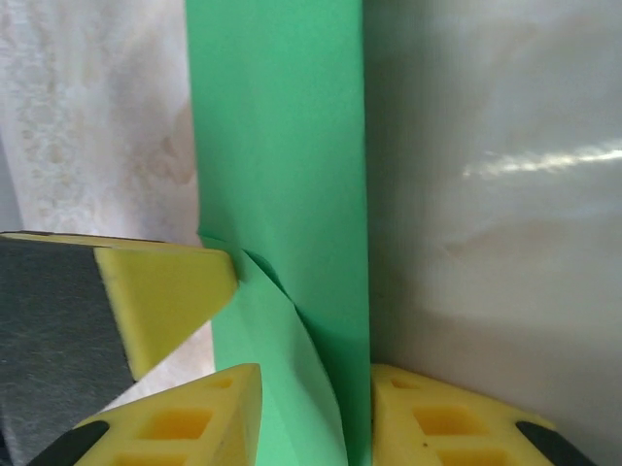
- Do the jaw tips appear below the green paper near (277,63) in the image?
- Yes.
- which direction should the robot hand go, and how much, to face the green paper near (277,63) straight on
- Left 0.8 centimetres, up 7.0 centimetres.
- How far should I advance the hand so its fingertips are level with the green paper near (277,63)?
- Roughly 3.0 centimetres.
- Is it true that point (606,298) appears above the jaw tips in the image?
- Yes.
